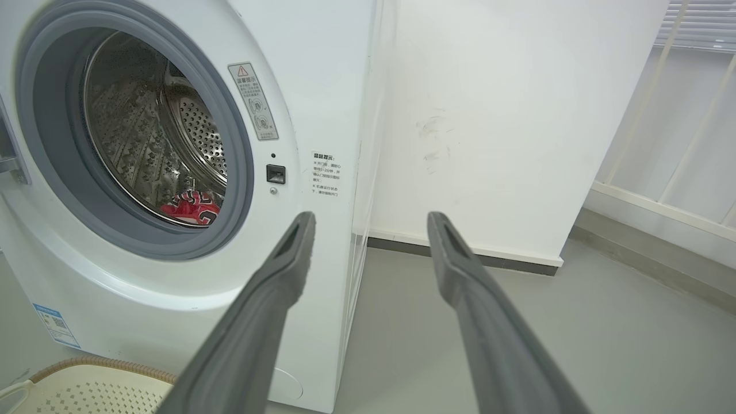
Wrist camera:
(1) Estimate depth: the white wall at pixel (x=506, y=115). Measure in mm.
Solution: Approximately 834 millimeters.
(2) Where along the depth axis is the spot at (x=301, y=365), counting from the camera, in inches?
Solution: 18.7 inches, roughly.
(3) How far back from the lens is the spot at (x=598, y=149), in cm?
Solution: 83.4 centimeters or so.
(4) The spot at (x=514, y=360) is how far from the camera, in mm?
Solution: The spot at (x=514, y=360) sits about 61 millimeters away.
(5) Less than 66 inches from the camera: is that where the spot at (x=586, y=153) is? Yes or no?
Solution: Yes.
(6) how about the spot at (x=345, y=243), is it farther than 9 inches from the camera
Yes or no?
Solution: Yes.
